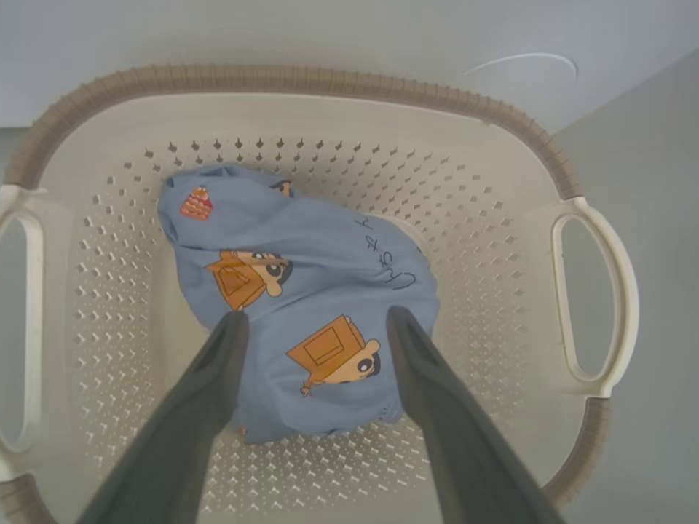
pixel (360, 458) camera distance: 22.8 cm
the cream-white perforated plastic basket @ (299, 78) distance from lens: 17.0 cm
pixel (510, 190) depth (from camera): 22.8 cm
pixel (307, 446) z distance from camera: 23.6 cm
